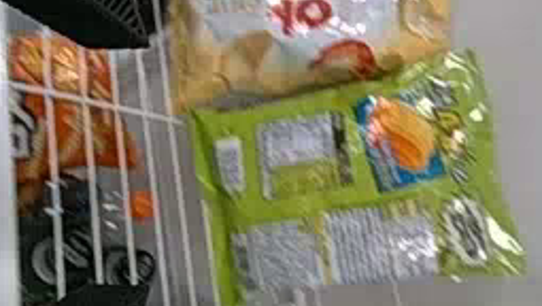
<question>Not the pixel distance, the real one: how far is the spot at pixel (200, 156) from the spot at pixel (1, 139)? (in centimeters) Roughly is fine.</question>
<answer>14 centimeters</answer>
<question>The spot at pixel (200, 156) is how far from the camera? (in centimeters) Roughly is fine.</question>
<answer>37 centimeters</answer>
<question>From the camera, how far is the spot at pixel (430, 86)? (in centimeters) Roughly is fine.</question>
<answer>32 centimeters</answer>
